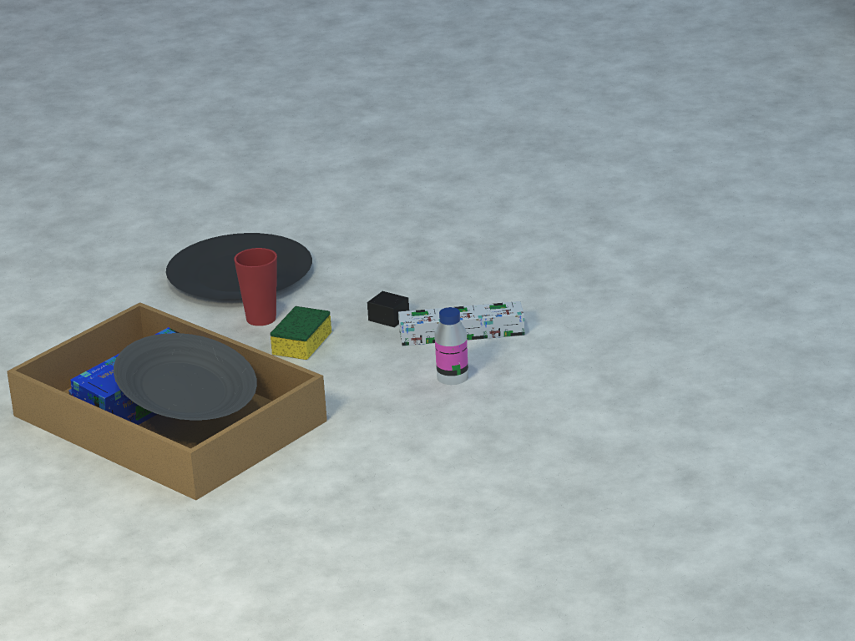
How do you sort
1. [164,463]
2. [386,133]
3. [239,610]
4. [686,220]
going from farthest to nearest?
1. [386,133]
2. [686,220]
3. [164,463]
4. [239,610]

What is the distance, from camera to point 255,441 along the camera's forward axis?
323.5 cm

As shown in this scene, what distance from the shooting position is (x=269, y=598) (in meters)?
2.963

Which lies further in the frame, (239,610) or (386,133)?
(386,133)

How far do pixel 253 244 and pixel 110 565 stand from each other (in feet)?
3.004

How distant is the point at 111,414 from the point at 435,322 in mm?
541

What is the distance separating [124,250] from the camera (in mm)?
3863

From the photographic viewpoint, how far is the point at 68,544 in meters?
3.094

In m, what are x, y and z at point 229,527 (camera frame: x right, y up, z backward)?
(-0.263, -0.274, -3.112)

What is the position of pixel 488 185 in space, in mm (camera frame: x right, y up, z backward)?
(104, 231, -4017)

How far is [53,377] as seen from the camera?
3.427 m

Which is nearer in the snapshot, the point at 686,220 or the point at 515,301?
the point at 515,301

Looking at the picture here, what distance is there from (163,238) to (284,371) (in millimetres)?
631

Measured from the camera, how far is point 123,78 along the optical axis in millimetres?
4529

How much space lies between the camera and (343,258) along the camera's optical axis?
3799mm

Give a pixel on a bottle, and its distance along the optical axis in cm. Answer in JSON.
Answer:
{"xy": [451, 348], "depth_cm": 338.8}

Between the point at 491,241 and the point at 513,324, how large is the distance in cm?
32.8

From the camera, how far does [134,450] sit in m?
3.227
